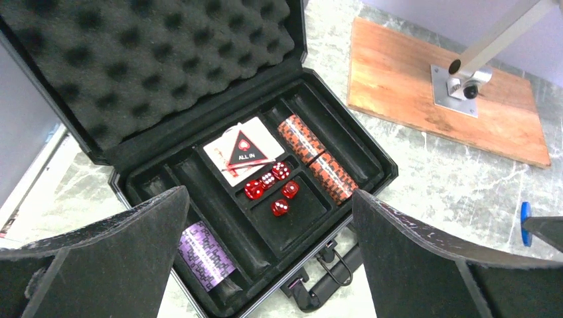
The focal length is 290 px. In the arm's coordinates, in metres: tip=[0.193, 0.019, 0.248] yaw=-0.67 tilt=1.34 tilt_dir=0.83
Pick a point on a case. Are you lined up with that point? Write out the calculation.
Case: at (153, 72)
Going straight down, the gripper lands at: (227, 248)
Offset right in the image ≈ -0.104 m
Offset up in the image ≈ 0.174 m
Image right, in the arm's axes = (cos(yaw), sin(yaw)) = (cos(-0.67), sin(-0.67)) = (0.784, -0.621)
Image up, in the arm's axes = (-sin(yaw), cos(yaw)) = (0.621, 0.784)
Move = offset right × image right + offset up × image up = -0.104 × (0.784, -0.621) + 0.174 × (0.621, 0.784) = (0.027, 0.201) m
Target = tip + move = (0.193, 0.019) + (0.027, 0.201) = (0.220, 0.220) m
Distance to move = √(0.027² + 0.201²) = 0.203 m
Lined up (within 0.02 m)? 0.203 ≥ 0.02, so no
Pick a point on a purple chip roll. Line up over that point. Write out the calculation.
Purple chip roll: at (204, 255)
Going straight down, the gripper lands at: (227, 248)
Offset right in the image ≈ -0.025 m
Offset up in the image ≈ -0.010 m
Image right, in the arm's axes = (cos(yaw), sin(yaw)) = (cos(-0.67), sin(-0.67)) = (0.784, -0.621)
Image up, in the arm's axes = (-sin(yaw), cos(yaw)) = (0.621, 0.784)
Move = offset right × image right + offset up × image up = -0.025 × (0.784, -0.621) + (-0.010) × (0.621, 0.784) = (-0.026, 0.008) m
Target = tip + move = (0.193, 0.019) + (-0.026, 0.008) = (0.167, 0.027) m
Distance to move = √((-0.026)² + 0.008²) = 0.027 m
Lined up before moving (within 0.02 m)? 0.027 ≥ 0.02, so no
